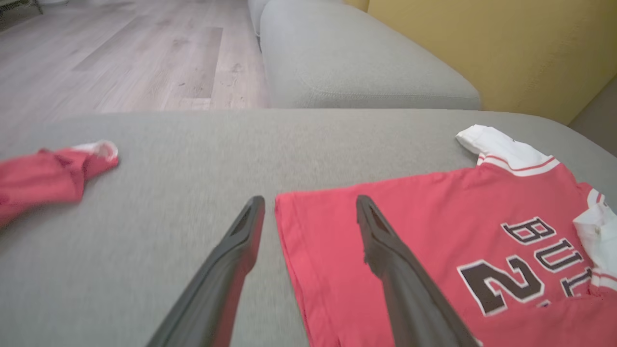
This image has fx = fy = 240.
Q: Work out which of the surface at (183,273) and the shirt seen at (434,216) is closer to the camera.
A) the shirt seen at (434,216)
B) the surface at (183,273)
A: B)
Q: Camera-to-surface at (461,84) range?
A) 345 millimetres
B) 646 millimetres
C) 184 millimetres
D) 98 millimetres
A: B)
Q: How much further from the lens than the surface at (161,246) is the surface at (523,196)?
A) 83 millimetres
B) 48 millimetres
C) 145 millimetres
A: A)
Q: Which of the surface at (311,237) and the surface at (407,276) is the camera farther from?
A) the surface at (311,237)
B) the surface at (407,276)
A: A)
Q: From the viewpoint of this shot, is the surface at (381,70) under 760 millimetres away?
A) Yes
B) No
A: A)
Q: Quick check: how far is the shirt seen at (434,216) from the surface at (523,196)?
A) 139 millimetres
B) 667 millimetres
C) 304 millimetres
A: A)
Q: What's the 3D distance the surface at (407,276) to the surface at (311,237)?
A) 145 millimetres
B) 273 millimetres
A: A)
